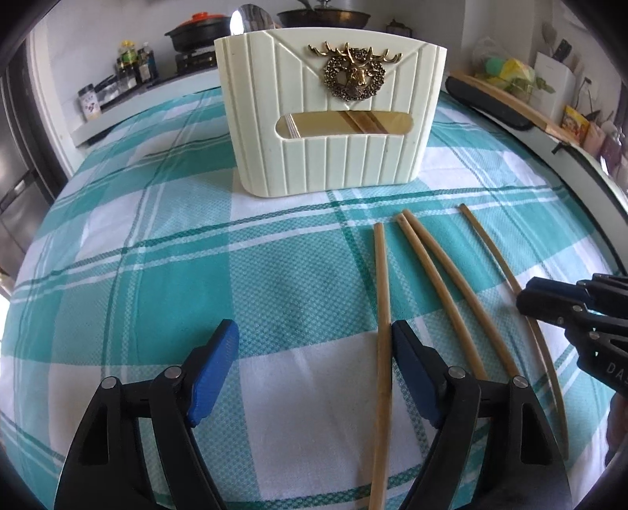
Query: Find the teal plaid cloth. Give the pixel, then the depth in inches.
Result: (156,235), 6 inches
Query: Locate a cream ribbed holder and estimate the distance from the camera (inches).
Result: (329,149), 6 inches
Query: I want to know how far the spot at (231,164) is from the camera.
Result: 8 inches
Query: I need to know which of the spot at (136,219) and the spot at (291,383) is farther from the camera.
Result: the spot at (136,219)
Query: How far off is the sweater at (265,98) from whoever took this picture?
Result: The camera can't see the sweater from here.
